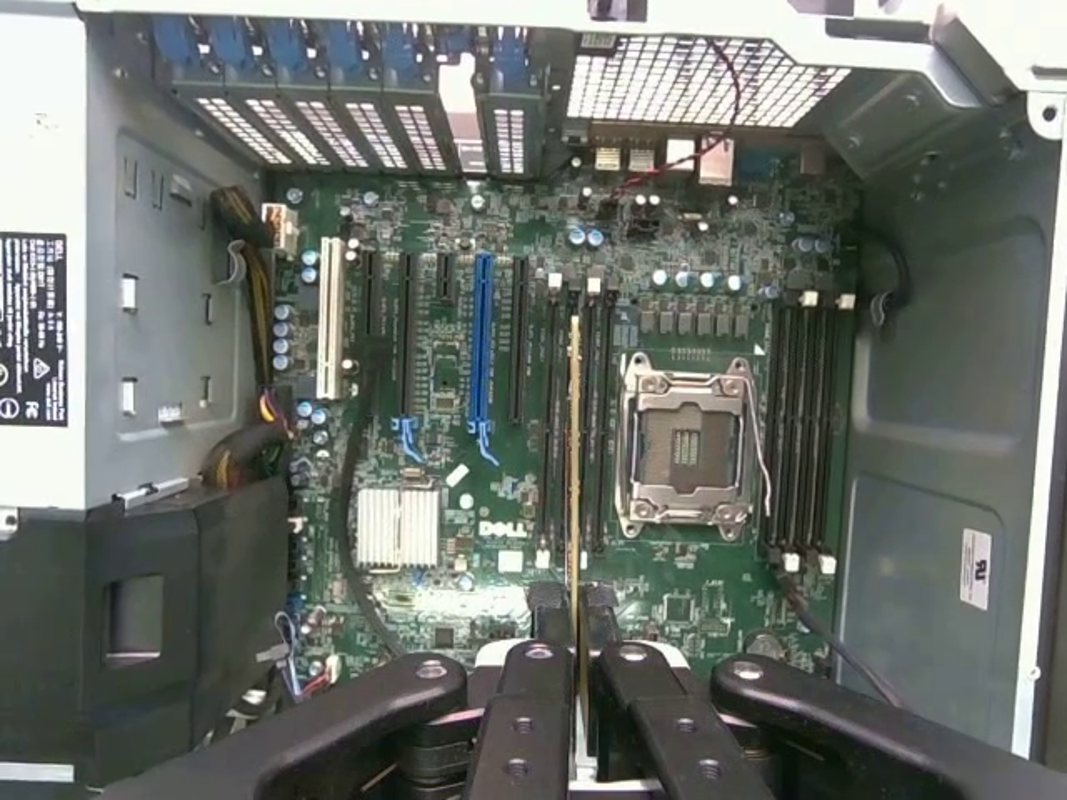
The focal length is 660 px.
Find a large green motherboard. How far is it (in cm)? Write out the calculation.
Pixel: (457, 292)
Endpoints: (299, 416), (844, 413)
Size in the image = sqrt((844 - 299)**2 + (416 - 413)**2) = 545 px
Physical size ~ 30.1 cm
Distance = focal length * physical size / size in the image = 660 * 30.1 / 545 = 36.5 cm
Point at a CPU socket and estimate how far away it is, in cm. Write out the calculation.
Pixel: (684, 450)
Endpoints: (682, 524), (687, 374)
Size in the image = sqrt((687 - 682)**2 + (524 - 374)**2) = 150 px
Physical size ~ 8.3 cm
Distance = focal length * physical size / size in the image = 660 * 8.3 / 150 = 36.5 cm
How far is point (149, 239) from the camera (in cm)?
25.2
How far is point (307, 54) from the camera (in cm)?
23.7
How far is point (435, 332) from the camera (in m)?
0.362
